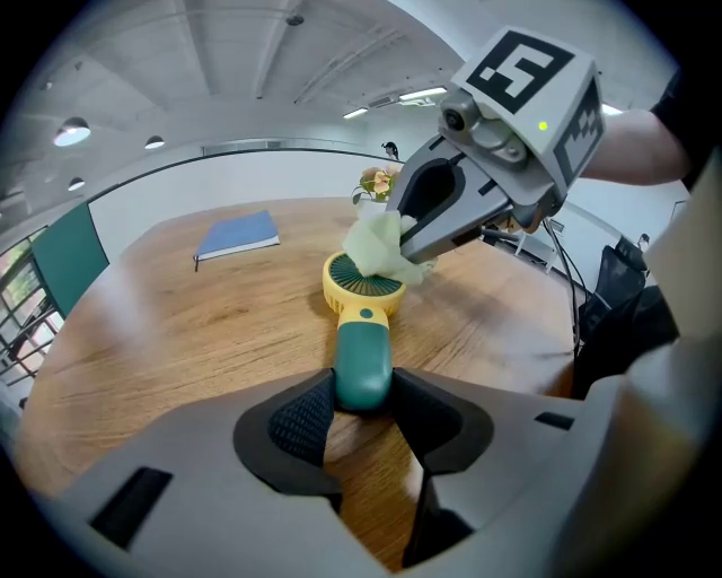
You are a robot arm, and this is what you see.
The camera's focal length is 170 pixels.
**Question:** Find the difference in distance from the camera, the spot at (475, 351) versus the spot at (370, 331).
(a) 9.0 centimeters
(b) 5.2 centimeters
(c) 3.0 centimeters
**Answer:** (c) 3.0 centimeters

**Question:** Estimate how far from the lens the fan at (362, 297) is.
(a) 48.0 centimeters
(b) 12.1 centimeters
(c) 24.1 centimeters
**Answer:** (b) 12.1 centimeters

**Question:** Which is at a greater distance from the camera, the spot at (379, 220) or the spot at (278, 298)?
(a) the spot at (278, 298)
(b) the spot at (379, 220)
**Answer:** (a) the spot at (278, 298)

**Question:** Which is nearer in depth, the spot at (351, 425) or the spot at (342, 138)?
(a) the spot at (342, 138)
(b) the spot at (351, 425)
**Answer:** (b) the spot at (351, 425)

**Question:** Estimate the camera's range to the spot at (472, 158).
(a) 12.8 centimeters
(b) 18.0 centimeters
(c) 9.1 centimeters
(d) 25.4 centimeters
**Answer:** (c) 9.1 centimeters

